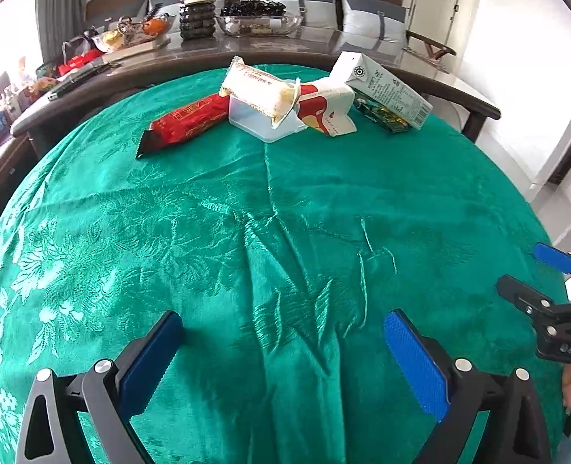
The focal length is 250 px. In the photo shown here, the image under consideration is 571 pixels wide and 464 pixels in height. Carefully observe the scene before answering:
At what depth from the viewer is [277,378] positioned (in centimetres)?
9.5

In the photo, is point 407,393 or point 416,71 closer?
point 407,393

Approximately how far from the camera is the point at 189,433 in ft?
0.247

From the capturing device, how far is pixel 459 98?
448mm

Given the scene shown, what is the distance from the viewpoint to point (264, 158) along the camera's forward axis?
0.192 m

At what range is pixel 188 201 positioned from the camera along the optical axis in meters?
0.156

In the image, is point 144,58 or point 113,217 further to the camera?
point 144,58

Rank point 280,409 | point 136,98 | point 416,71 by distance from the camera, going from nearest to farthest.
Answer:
1. point 280,409
2. point 136,98
3. point 416,71

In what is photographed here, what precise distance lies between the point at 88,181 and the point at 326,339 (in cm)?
22.4

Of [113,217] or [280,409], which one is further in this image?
[113,217]

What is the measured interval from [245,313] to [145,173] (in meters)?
0.141

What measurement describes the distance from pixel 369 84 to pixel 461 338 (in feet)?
0.784

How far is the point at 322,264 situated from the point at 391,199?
8.6 centimetres

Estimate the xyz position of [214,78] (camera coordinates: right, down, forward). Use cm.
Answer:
(-11.0, -24.1, 32.3)

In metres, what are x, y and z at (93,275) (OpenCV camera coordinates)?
(-0.117, 0.025, 0.116)

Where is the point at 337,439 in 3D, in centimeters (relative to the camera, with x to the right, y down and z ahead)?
(2.3, 8.9, 7.8)

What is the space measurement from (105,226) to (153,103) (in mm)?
214

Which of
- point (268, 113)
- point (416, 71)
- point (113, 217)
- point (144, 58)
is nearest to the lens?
point (113, 217)

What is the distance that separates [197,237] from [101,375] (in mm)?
96

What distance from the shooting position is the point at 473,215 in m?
0.181

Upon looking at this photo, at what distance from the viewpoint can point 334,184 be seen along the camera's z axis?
0.179 metres

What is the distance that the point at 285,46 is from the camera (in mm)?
405

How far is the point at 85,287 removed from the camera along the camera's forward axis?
0.364ft
